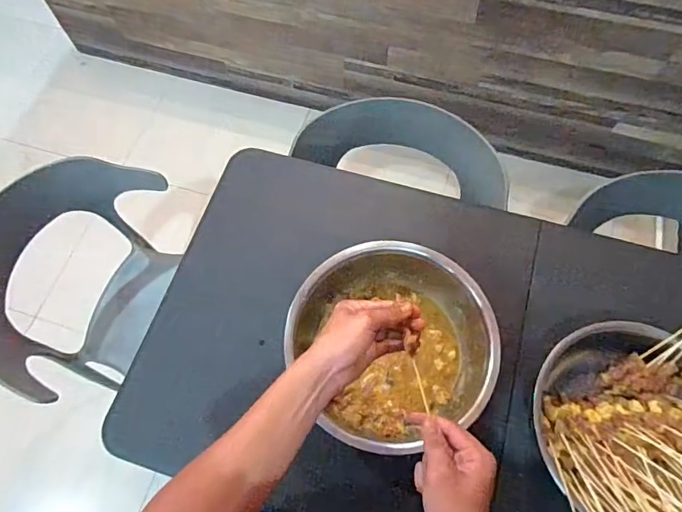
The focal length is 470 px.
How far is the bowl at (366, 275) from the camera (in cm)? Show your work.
Opposite edges: (283, 348), (500, 348)
Actual size ~ 32.9 cm
Size in pixels = 500 - 283 = 217 px
Depth = focal length * actual size / size in pixels = 470 * 32.9 / 217 = 71.3 cm
